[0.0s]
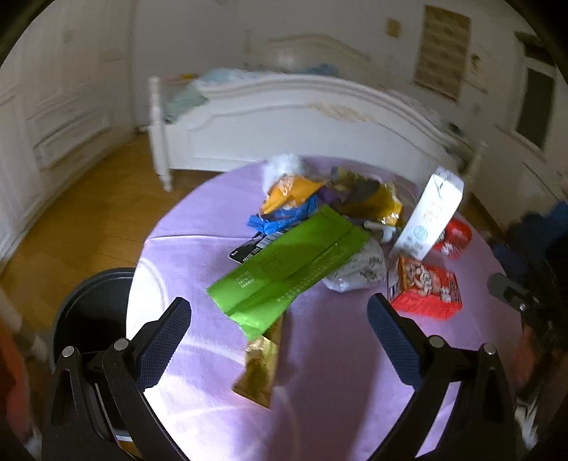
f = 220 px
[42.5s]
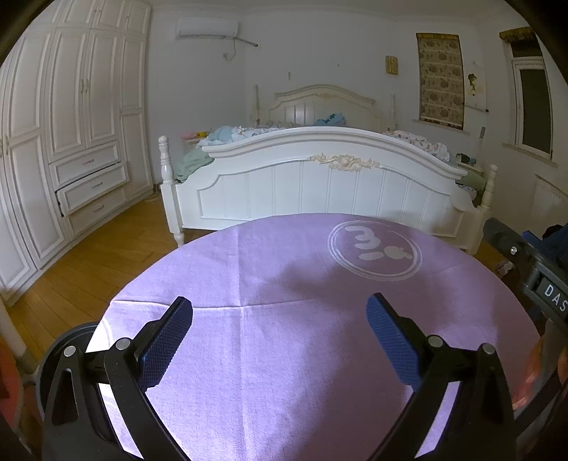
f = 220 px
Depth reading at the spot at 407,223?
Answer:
Seen from the camera, the spot at 407,223 lies at a depth of 104.4 cm.
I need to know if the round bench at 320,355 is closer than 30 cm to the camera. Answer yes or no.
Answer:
yes
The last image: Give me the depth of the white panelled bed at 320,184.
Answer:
The distance from the camera to the white panelled bed at 320,184 is 102.0 cm.
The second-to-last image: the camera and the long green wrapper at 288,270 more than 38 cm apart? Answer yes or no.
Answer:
no
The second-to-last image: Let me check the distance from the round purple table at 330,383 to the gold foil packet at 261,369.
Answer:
Straight-line distance, the round purple table at 330,383 to the gold foil packet at 261,369: 5.7 cm.
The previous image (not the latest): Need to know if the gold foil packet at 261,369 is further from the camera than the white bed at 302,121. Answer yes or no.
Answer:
no
